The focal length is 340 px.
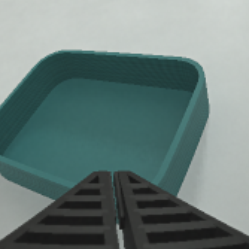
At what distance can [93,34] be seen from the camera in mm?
337

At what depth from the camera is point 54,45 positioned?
1.134ft

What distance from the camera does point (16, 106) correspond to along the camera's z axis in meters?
0.256

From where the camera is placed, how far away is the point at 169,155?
0.174 m

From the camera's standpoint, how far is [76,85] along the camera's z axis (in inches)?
11.13

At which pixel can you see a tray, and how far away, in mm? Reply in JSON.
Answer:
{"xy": [99, 121], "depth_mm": 247}

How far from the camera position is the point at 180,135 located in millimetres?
181
